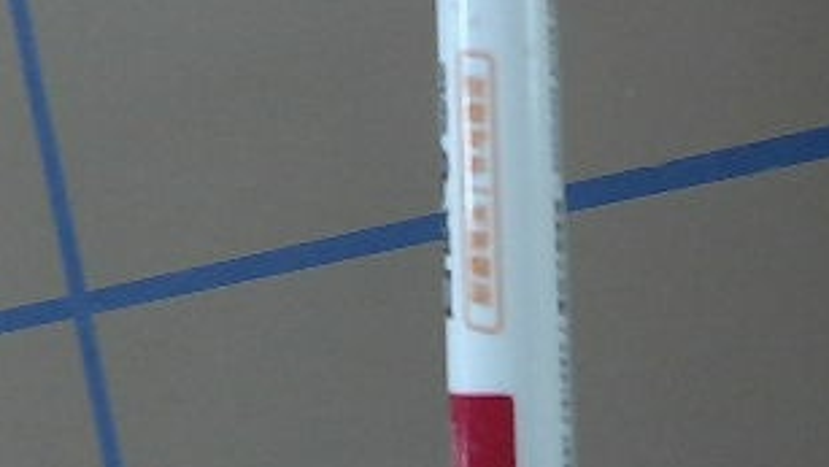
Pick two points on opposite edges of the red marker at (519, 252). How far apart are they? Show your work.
Real size ≈ 1.3 cm
Opposite edges: (449, 254), (562, 251)
Size in the image = √((562 − 449)² + (254 − 251)²) = 113 px
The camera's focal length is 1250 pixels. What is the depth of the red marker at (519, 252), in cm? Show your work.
Depth = focal length × real size / size in the image = 1250 × 1.3 / 113 = 14.4 cm
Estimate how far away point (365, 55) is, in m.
0.45
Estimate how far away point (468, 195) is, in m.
0.14
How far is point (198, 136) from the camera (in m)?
0.49
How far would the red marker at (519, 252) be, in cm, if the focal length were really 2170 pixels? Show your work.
Depth = focal length × real size / size in the image = 2170 × 1.3 / 113 = 25.0 cm
